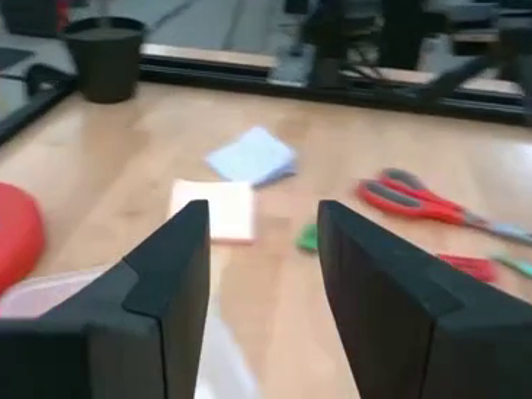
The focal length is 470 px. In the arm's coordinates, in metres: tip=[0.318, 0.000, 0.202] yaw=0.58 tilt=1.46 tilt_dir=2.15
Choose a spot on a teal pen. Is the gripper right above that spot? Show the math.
Teal pen: at (531, 270)
Spot straight below the gripper: below the picture
Error right in the picture ~ 0.251 m
Error up in the picture ~ 0.212 m
Picture right, in the arm's axes = (cos(yaw), sin(yaw)) = (cos(0.58), sin(0.58)) = (0.836, 0.548)
Picture up, in the arm's axes = (-sin(yaw), cos(yaw)) = (-0.548, 0.836)
Move = error right * picture right + error up * picture up = 0.251 * (0.836, 0.548) + 0.212 * (-0.548, 0.836) = (0.094, 0.315) m
New position = tip + move = (0.318, 0.000) + (0.094, 0.315) = (0.412, 0.315) m
Length of the move = sqrt(0.094**2 + 0.315**2) = 0.329 m
Lined up (within 0.02 m)? 0.329 >= 0.02, so no
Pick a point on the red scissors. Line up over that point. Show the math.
Red scissors: at (399, 194)
Spot straight below the gripper: below the picture
Error right in the picture ~ 0.169 m
Error up in the picture ~ 0.310 m
Picture right, in the arm's axes = (cos(yaw), sin(yaw)) = (cos(0.58), sin(0.58)) = (0.836, 0.548)
Picture up, in the arm's axes = (-sin(yaw), cos(yaw)) = (-0.548, 0.836)
Move = error right * picture right + error up * picture up = 0.169 * (0.836, 0.548) + 0.310 * (-0.548, 0.836) = (-0.029, 0.352) m
New position = tip + move = (0.318, 0.000) + (-0.029, 0.352) = (0.289, 0.352) m
Length of the move = sqrt((-0.029)**2 + 0.352**2) = 0.353 m
Lined up before the move (within 0.02 m)? 0.353 >= 0.02, so no
